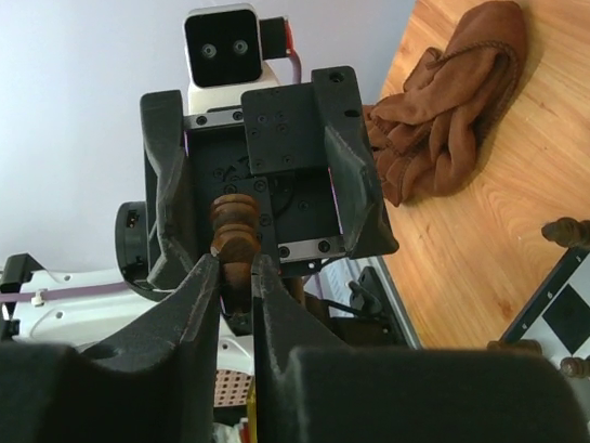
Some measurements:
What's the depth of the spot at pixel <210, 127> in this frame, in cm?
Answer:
approx. 23.4 centimeters
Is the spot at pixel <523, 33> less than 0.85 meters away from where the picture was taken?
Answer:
yes
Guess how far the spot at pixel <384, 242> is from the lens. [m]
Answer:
approx. 0.186 meters
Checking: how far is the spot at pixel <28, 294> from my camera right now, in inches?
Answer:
approx. 14.7 inches
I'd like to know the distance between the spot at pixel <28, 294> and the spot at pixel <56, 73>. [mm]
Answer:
approx. 339 millimeters
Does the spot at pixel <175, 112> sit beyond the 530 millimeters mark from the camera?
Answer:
no
